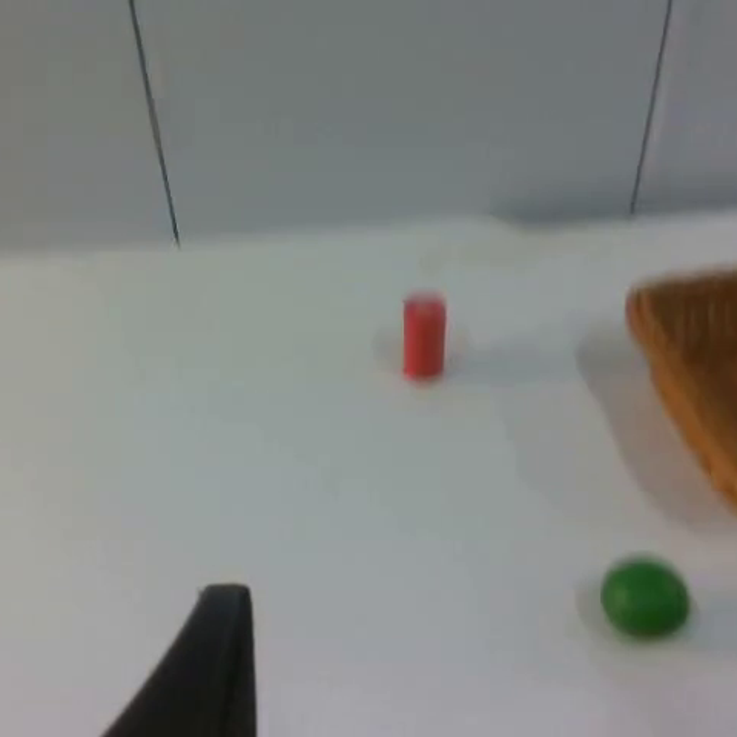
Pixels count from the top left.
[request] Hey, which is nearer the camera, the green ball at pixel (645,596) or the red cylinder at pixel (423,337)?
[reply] green ball
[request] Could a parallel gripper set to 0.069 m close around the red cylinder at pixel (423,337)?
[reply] yes
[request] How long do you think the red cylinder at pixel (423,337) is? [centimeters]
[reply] 6.4
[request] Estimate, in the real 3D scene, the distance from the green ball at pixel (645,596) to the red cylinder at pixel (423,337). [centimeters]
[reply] 23.6
